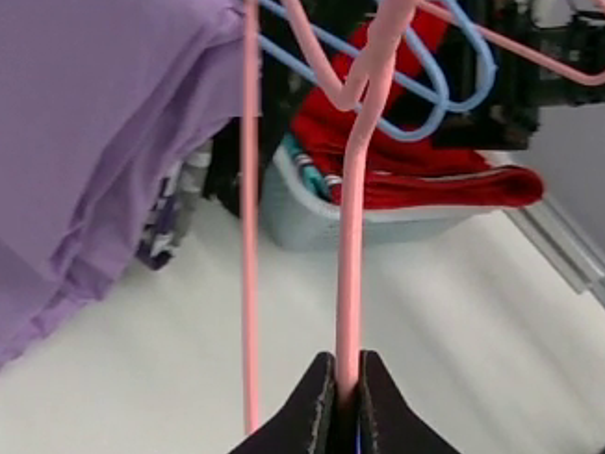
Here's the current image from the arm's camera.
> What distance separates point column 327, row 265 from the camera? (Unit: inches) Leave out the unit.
26.6
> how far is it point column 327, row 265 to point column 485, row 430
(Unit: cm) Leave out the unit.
20.8
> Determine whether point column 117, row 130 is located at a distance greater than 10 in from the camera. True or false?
true
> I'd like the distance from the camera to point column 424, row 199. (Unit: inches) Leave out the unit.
23.7
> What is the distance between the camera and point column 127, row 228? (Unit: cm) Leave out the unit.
43.9
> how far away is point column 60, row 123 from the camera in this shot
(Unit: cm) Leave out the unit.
36.2
